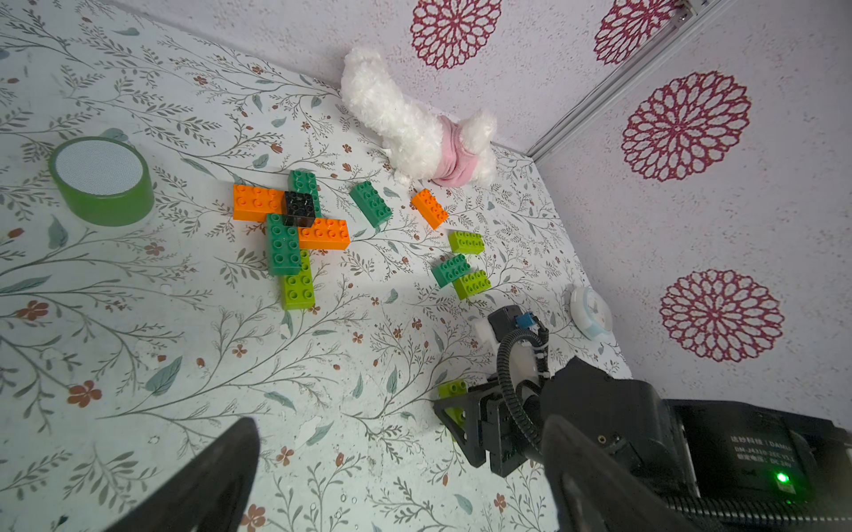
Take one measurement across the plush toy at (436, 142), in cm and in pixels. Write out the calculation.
Real span ≈ 29.5 cm
Edge pixels: (341, 90), (495, 175)
Span in pixels = √((495 - 341)² + (175 - 90)²) = 176 px
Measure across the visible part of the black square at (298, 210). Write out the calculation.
Real span ≈ 3.7 cm
Edge pixels: (298, 226), (300, 193)
Span in pixels = √((300 - 298)² + (226 - 193)²) = 33 px
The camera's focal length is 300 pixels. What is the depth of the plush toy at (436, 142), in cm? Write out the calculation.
Depth = focal length · real span / span in pixels = 300 · 29.5 / 176 = 50.3 cm
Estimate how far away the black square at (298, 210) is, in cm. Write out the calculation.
Depth = focal length · real span / span in pixels = 300 · 3.7 / 33 = 33.6 cm
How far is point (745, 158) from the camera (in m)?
0.56
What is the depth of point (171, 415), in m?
0.26
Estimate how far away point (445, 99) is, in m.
0.68
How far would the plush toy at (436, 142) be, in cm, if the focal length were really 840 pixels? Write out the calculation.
Depth = focal length · real span / span in pixels = 840 · 29.5 / 176 = 140.8 cm
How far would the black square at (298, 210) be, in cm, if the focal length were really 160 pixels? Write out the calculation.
Depth = focal length · real span / span in pixels = 160 · 3.7 / 33 = 17.9 cm
